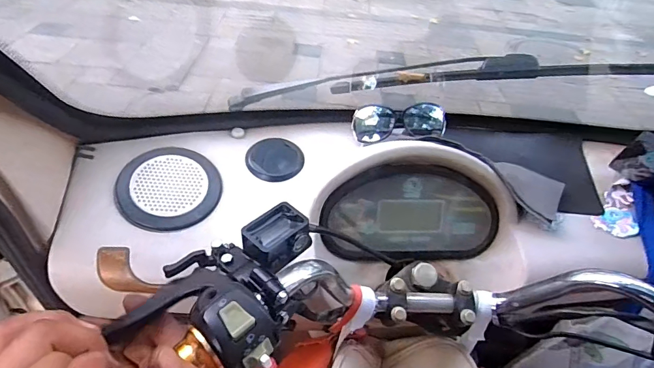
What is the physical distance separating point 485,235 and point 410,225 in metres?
0.104

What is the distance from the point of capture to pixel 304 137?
60.8cm

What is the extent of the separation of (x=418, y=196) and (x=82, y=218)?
41.9 cm

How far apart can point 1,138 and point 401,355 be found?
0.542 m

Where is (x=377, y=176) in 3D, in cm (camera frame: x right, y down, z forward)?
(6.6, -1.0, 53.5)

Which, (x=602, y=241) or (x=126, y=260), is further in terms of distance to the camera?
(x=602, y=241)

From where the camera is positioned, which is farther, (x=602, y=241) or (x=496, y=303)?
(x=602, y=241)

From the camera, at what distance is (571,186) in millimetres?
572

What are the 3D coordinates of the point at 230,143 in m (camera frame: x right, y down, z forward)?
(-0.138, -0.058, 0.583)

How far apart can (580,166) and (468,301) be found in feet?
0.978

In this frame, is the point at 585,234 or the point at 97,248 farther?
the point at 585,234

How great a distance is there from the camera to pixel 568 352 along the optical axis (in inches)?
24.92

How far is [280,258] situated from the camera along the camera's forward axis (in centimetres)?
35.5

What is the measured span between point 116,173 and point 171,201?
82mm

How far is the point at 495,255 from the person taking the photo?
0.548 metres

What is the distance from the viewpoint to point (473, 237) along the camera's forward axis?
566 mm

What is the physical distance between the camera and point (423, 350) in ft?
1.792

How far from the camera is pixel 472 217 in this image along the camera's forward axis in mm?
562

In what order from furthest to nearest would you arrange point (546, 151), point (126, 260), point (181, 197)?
point (546, 151), point (181, 197), point (126, 260)

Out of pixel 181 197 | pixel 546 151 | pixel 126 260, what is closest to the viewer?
pixel 126 260

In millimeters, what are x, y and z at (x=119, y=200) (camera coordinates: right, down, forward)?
(-252, 20, 495)

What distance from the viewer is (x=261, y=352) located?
29.5cm

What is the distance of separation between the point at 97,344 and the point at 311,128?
0.427 metres
